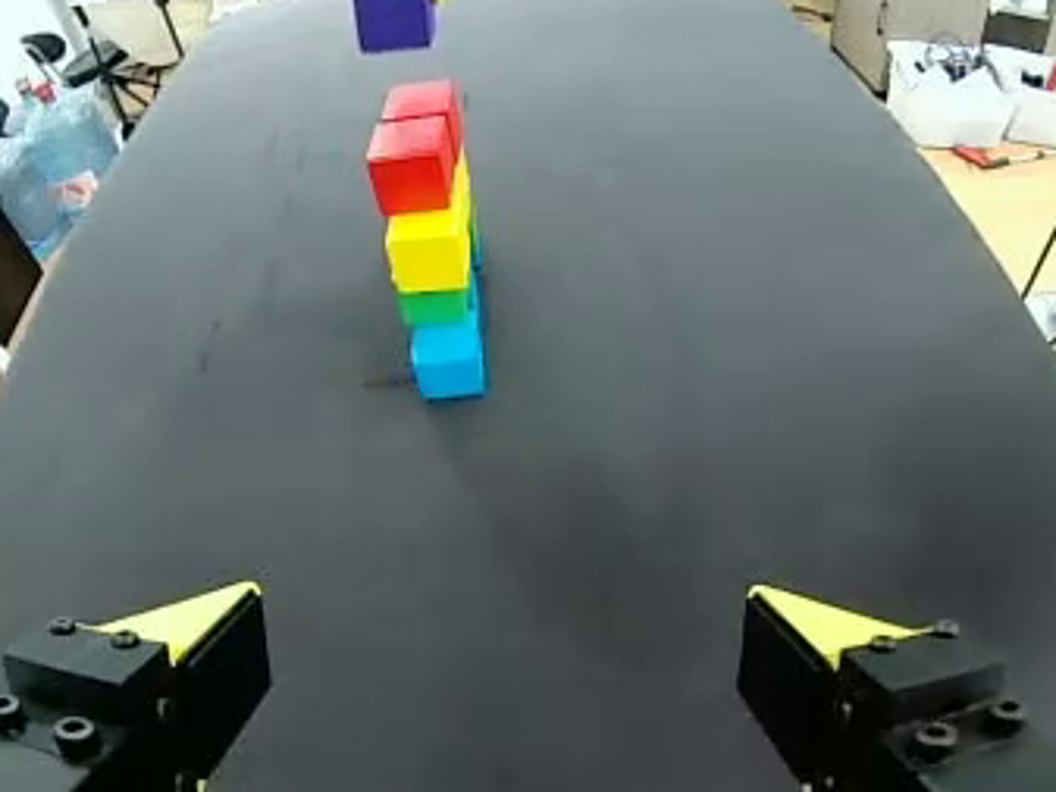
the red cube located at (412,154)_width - 3.4 centimeters
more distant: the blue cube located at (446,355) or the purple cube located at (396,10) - the blue cube
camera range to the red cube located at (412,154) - 25.1 centimeters
